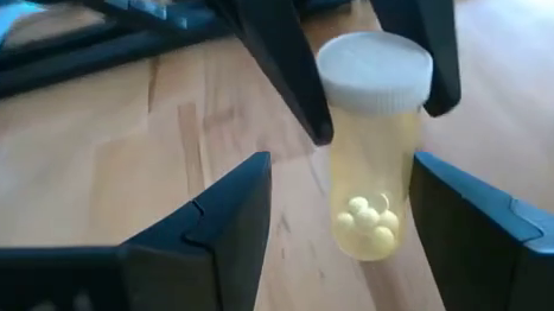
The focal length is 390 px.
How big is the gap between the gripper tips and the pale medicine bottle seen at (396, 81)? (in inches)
1.3 in

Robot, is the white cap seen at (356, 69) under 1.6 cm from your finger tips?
Nope

